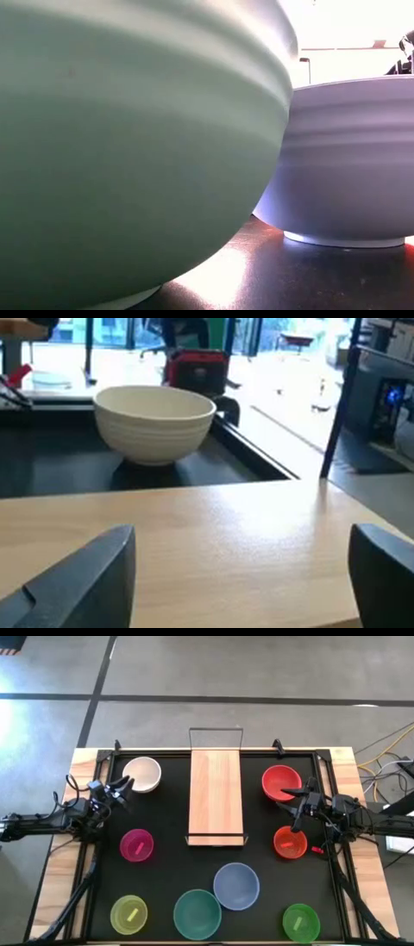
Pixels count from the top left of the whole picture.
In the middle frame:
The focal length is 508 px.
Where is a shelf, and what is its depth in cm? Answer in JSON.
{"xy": [202, 569], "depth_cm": 33.0}
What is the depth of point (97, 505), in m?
0.39
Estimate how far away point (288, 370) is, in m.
5.12
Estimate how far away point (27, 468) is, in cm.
58.8
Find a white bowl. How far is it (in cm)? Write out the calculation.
Position in the image: (153, 421)
Endpoints: (97, 425), (211, 425)
Apparent size = 211 − 97 = 114 px
Actual size ≈ 13.5 cm
Distance from the camera = focal length × actual size ÷ apparent size = 508 × 13.5 ÷ 114 = 60.2 cm
